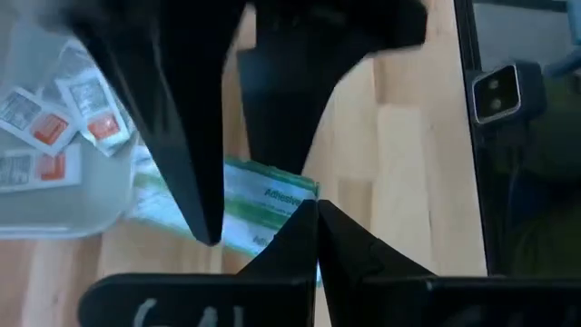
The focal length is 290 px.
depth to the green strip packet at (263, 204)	11.3 centimeters
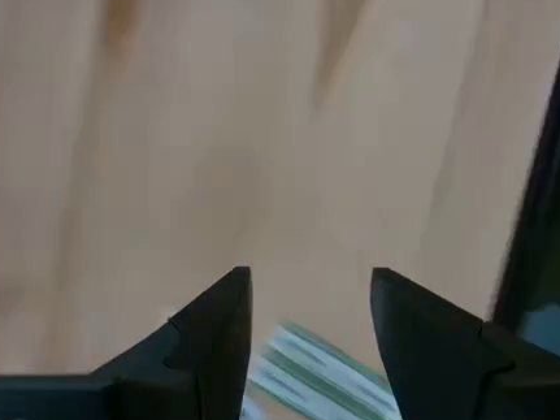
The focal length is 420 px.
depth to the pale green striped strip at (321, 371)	22.2 centimeters
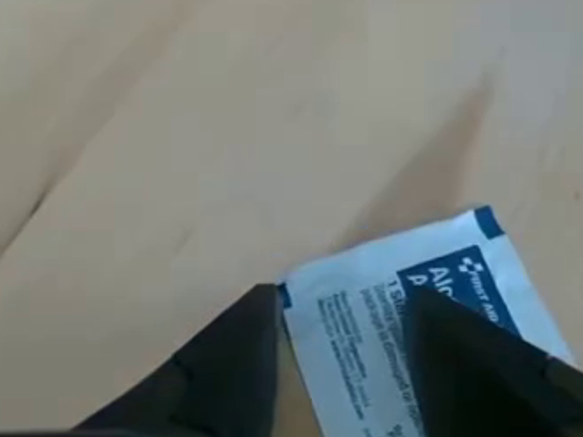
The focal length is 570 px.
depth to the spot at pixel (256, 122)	12.3 centimeters
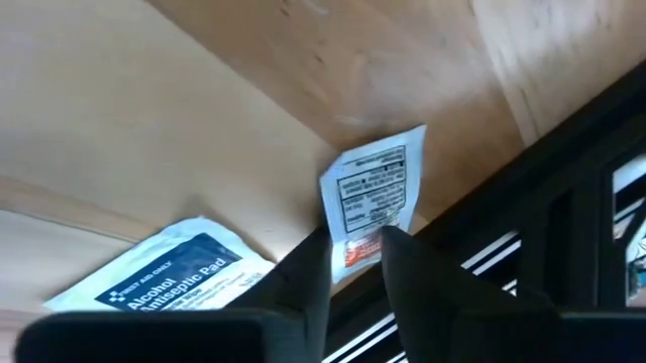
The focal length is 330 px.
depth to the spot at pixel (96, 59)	5.6 centimeters
